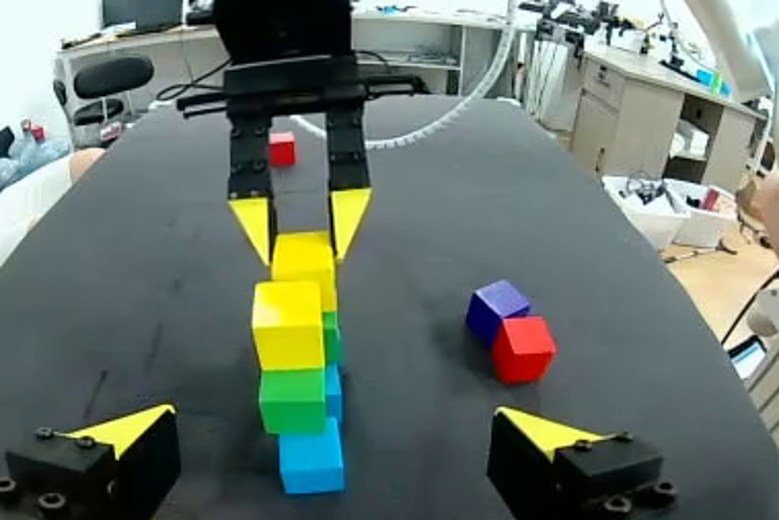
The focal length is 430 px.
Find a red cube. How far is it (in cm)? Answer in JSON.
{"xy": [525, 344], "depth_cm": 24.5}
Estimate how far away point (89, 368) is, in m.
0.265
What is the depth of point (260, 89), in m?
0.227
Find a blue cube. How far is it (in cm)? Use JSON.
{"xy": [309, 457], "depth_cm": 19.2}
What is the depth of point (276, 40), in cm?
20.7
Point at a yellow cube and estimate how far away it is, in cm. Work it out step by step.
Pixel: (286, 307)
Edges: (285, 283), (289, 369)
Apparent span = √((289 − 285)² + (369 − 283)²) = 86 px
Actual span ≈ 4.0 cm
Depth = focal length × actual span ÷ apparent span = 430 × 4.0 ÷ 86 = 20.0 cm
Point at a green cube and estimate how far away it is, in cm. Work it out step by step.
Pixel: (292, 395)
Edges: (259, 404), (325, 400)
Apparent span = √((325 − 259)² + (404 − 400)²) = 66 px
Actual span ≈ 3.0 cm
Depth = focal length × actual span ÷ apparent span = 430 × 3.0 ÷ 66 = 19.5 cm
